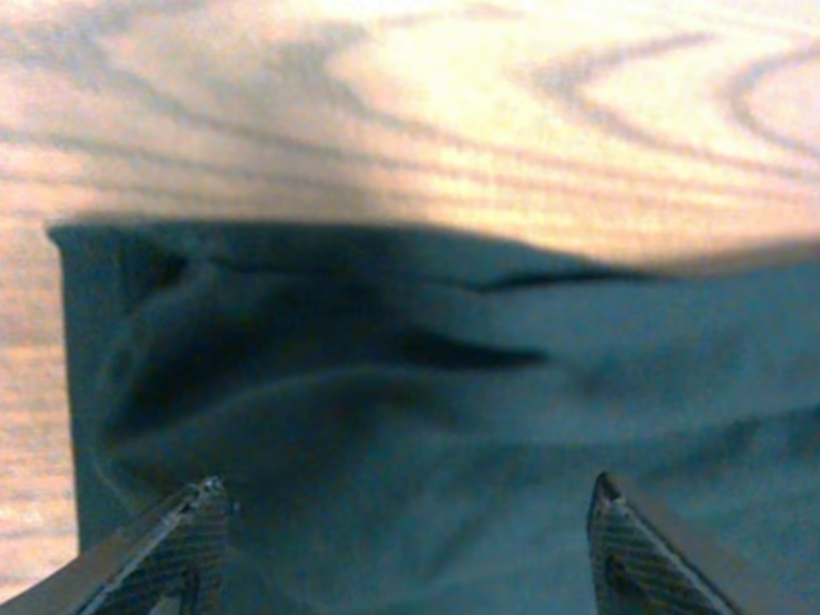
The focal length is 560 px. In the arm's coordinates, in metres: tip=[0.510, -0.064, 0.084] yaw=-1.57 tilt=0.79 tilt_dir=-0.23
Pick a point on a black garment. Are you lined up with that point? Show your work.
Black garment: at (405, 374)
Going straight down, the gripper lands at: (335, 495)
Error right in the image ~ 0.022 m
Error up in the image ~ 0.038 m
Image right, in the arm's axes = (cos(yaw), sin(yaw)) = (cos(-1.57), sin(-1.57)) = (0.001, -1.000)
Image up, in the arm's axes = (-sin(yaw), cos(yaw)) = (1.000, 0.001)
Move = error right * image right + error up * image up = 0.022 * (0.001, -1.000) + 0.038 * (1.000, 0.001) = (0.038, -0.022) m
Goal = tip + move = (0.510, -0.064) + (0.038, -0.022) = (0.548, -0.086) m
Distance to move = sqrt(0.038**2 + (-0.022)**2) = 0.044 m
Lined up (within 0.02 m)? 0.044 >= 0.02, so no
